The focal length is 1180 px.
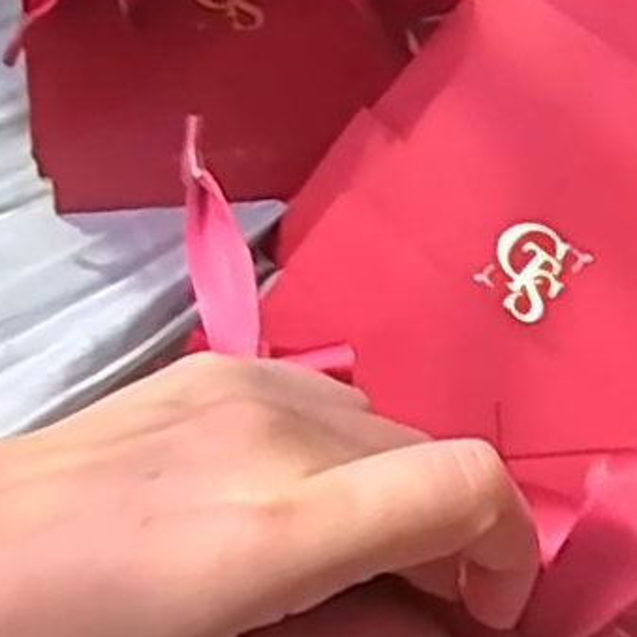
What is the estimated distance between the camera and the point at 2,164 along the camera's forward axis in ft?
1.55

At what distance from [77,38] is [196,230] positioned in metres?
0.15

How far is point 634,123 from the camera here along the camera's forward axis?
41.0cm

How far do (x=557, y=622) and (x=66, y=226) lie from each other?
0.901 feet

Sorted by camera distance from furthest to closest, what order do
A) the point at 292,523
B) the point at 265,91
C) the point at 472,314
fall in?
1. the point at 265,91
2. the point at 472,314
3. the point at 292,523

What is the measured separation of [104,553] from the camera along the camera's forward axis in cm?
21.3

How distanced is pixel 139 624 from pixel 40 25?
0.870ft

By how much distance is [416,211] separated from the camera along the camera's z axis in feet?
1.38

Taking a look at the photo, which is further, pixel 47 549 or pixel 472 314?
pixel 472 314

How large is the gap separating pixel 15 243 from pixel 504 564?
0.924ft

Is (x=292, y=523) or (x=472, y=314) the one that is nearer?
(x=292, y=523)

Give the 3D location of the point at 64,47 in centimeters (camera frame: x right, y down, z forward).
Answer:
(-9.3, -9.9, 42.3)

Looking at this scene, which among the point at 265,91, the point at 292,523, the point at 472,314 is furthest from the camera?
the point at 265,91

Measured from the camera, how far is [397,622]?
243 mm

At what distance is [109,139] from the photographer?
0.46 m

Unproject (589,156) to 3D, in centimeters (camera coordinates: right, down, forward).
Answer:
(9.3, -5.6, 40.9)

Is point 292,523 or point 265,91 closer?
point 292,523

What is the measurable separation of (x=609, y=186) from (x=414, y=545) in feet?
0.74

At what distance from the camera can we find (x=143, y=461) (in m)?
0.22

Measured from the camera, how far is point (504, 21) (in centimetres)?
43.3

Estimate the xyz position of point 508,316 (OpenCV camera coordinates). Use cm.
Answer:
(6.4, -0.1, 40.5)

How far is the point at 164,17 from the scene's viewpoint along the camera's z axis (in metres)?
0.42

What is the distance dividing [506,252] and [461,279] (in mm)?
18
